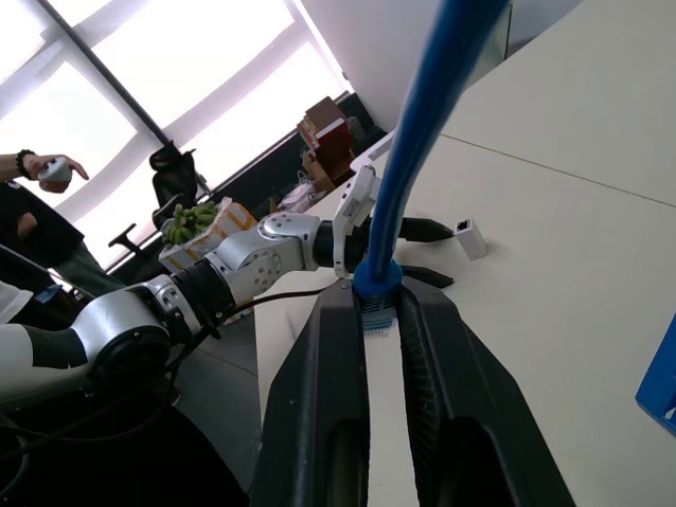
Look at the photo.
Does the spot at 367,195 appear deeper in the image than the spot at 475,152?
nope

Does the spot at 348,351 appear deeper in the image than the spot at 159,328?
nope

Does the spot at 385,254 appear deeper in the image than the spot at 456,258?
nope

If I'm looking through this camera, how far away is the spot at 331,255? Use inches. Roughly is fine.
17 inches

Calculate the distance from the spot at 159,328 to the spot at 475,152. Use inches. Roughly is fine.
17 inches

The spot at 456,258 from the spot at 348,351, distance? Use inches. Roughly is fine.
14 inches

